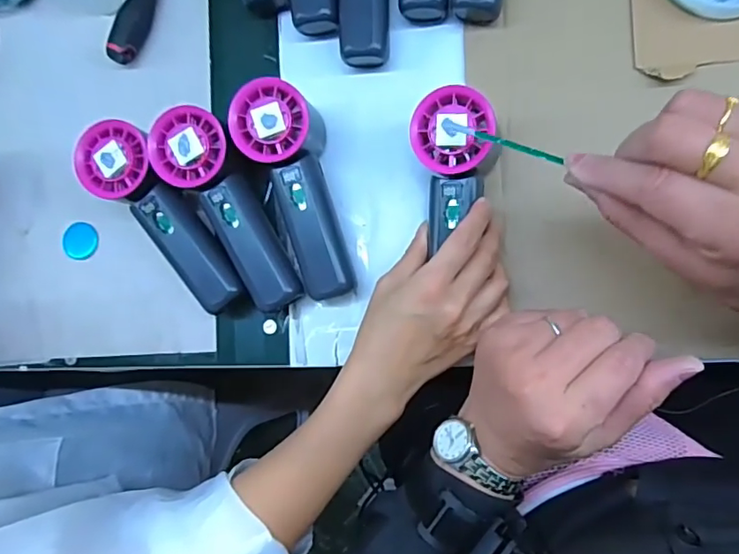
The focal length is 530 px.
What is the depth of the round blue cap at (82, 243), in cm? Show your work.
Endpoints: (80, 221), (80, 261)
True span ≈ 3.3 cm
Apparent span = 261 - 221 = 40 px
Distance = focal length · true span / apparent span = 530 · 3.3 / 40 = 43.7 cm
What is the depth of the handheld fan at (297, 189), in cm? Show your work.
Endpoints: (252, 80), (353, 290)
True span ≈ 17.1 cm
Apparent span = √((353 - 252)² + (290 - 80)²) = 233 px
Distance = focal length · true span / apparent span = 530 · 17.1 / 233 = 38.9 cm
